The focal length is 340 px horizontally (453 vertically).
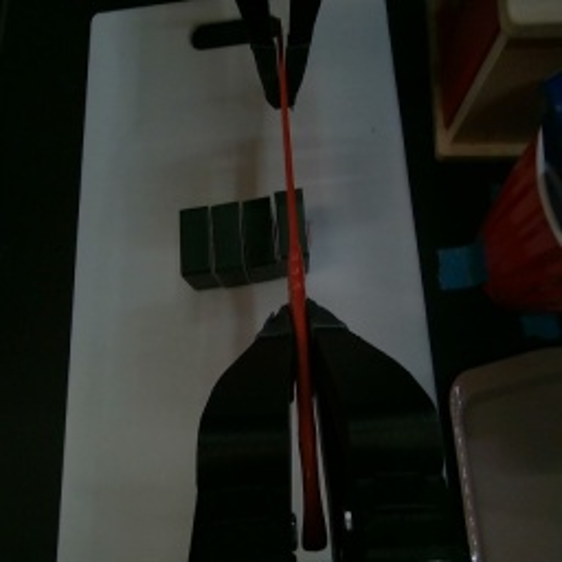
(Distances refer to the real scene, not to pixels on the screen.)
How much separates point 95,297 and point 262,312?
14.0 centimetres

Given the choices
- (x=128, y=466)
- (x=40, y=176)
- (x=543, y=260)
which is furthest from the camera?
(x=40, y=176)

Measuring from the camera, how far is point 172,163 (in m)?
0.305

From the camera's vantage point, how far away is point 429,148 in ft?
0.937

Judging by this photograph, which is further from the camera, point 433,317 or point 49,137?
point 49,137

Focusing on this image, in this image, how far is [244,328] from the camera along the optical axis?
27.0 centimetres

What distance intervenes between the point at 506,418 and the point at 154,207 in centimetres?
29.9

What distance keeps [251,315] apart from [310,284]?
0.050 meters

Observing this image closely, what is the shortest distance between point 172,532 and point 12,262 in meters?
0.221

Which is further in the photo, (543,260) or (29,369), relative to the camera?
(29,369)

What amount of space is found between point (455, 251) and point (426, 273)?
0.082ft

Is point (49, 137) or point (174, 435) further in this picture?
point (49, 137)

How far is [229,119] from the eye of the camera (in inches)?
12.18

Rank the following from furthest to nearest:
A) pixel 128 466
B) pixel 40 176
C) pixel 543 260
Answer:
pixel 40 176
pixel 128 466
pixel 543 260

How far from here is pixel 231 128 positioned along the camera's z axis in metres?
0.307

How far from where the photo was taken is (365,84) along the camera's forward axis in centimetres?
30.6

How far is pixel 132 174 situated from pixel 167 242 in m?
0.062

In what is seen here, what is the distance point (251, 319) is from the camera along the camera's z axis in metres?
0.271

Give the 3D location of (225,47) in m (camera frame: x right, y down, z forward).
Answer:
(-0.056, -0.168, 0.326)

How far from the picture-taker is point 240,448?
0.071m

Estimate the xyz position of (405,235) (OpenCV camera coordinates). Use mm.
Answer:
(98, -28, 276)

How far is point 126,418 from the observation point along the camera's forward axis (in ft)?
0.857

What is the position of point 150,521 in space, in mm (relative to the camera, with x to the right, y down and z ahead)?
(-96, 129, 245)
